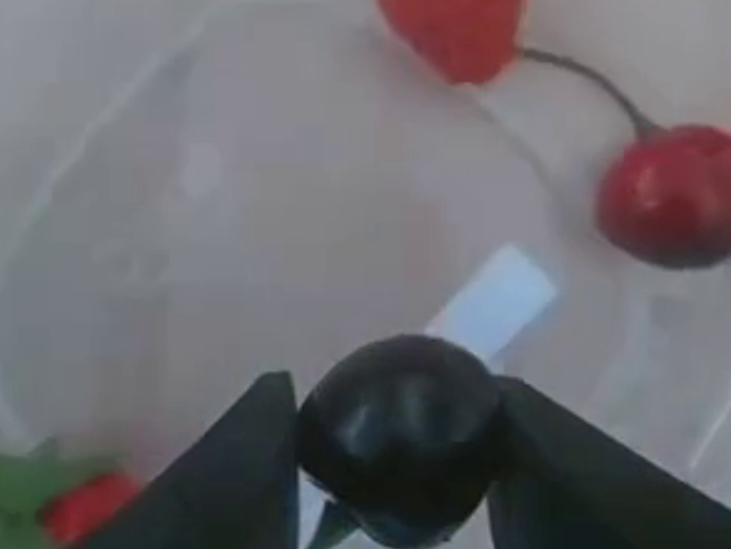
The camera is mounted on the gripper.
The range from the camera to the point at (6,482) is 15 cm.
Seen from the camera, the point at (288,273) lies at a depth of 15 cm.
In camera coordinates, the point at (205,527) has a depth of 6 cm.
Going straight from the point at (205,527) to the point at (614,76) covers 12 cm.
From where the picture was taken, the point at (614,76) is about 15 cm away.
The point at (78,525) has a depth from the camera of 14 cm.
